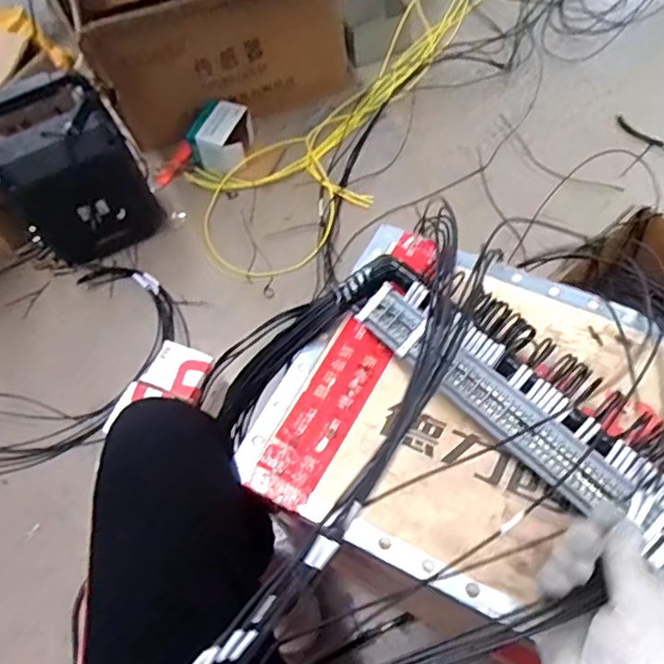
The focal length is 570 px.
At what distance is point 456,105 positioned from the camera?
136.4 centimetres

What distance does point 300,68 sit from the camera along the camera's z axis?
1.370 metres

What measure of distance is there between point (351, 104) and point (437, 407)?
3.504 ft

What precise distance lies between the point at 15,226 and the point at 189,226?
1.108ft

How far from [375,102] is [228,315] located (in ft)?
2.157

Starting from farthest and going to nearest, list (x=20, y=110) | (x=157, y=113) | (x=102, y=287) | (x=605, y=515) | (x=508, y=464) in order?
(x=157, y=113) > (x=102, y=287) > (x=20, y=110) > (x=508, y=464) > (x=605, y=515)

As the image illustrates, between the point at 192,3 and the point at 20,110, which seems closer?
the point at 20,110

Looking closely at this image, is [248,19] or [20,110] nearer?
[20,110]

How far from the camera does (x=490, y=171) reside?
127.3cm

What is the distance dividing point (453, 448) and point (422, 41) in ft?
4.334

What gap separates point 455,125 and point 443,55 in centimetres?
28.0

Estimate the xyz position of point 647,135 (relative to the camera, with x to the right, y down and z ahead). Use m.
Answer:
(0.708, -0.436, 1.287)

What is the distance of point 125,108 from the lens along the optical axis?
1.306 metres

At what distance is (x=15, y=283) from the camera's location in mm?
1208

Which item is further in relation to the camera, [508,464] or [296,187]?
[296,187]

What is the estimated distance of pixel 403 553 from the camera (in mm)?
462

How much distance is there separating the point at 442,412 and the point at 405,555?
13.8cm

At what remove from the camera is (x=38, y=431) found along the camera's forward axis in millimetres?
1021

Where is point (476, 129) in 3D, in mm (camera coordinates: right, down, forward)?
(330, -454, 1322)

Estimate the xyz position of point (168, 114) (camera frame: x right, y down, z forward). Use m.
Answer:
(-0.364, -0.484, 1.344)

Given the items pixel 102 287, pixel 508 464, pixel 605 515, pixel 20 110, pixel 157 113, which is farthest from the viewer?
pixel 157 113

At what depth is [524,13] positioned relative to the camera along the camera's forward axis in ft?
5.194

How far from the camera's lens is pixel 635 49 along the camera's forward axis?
4.650 feet
